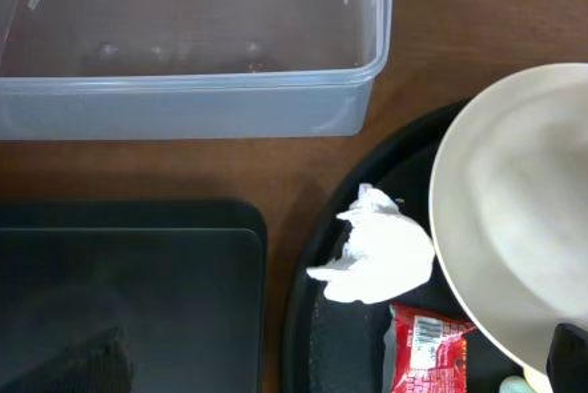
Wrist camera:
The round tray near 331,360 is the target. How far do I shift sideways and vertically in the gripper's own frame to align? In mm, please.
7mm to the left, 141mm down
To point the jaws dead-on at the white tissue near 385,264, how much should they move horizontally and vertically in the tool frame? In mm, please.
25mm to the right, 77mm down
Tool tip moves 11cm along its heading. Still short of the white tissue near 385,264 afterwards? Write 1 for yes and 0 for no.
1
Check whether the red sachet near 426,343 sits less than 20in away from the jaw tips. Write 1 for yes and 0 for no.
1
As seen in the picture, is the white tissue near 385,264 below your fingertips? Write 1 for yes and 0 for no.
0
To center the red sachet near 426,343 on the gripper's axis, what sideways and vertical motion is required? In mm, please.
51mm to the right, 123mm down
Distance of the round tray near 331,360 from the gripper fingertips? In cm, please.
19.2cm
